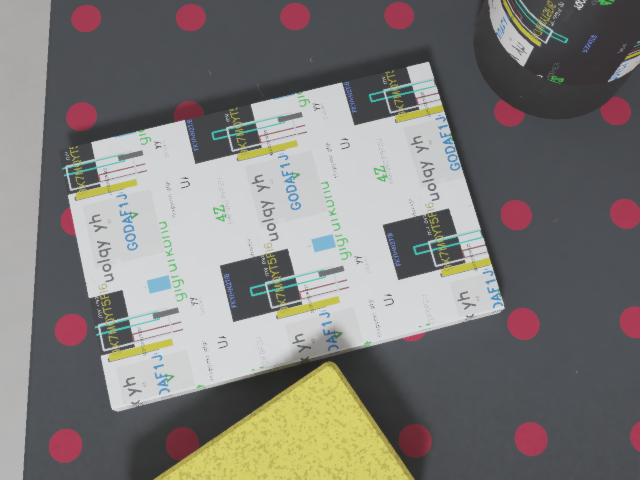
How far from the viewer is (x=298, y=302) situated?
410mm

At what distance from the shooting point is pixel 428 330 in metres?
0.418

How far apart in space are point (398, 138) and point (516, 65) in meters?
0.061

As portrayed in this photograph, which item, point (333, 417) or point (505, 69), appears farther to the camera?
point (505, 69)

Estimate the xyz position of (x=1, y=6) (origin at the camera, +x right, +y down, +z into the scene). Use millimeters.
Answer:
(-438, -321, 1302)

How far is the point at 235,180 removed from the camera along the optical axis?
1.386 ft

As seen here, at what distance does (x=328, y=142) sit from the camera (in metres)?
0.427

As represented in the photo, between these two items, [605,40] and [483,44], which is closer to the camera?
[605,40]

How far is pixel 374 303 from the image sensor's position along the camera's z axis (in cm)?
41.0

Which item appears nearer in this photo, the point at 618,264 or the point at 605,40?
the point at 605,40

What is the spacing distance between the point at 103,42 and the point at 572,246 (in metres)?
0.240

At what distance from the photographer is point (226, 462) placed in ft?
1.224

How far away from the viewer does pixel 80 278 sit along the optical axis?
16.72 inches

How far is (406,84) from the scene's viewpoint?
0.434 metres

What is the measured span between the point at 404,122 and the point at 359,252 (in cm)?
6.4

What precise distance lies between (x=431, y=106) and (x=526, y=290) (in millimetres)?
94

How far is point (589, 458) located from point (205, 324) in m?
0.175

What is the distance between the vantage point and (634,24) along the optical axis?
351 mm

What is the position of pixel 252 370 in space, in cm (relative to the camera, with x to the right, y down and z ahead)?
(-2.9, 5.6, 40.2)

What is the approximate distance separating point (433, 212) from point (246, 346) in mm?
101

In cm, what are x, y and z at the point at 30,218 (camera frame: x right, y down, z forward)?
(-37.7, -2.8, 123.1)
